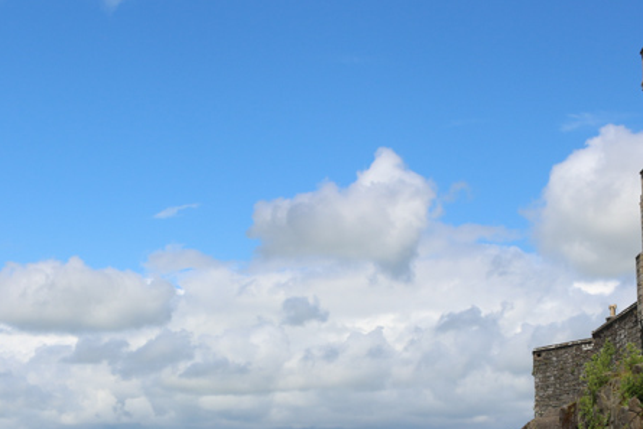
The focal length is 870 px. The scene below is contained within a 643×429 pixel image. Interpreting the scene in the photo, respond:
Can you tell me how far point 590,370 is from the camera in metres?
31.5

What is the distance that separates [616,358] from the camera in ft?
127

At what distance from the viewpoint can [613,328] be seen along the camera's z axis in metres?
42.2

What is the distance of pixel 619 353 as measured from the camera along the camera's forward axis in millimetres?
39514

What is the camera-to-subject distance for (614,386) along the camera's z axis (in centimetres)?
2722

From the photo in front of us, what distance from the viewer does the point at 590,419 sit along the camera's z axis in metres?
28.5
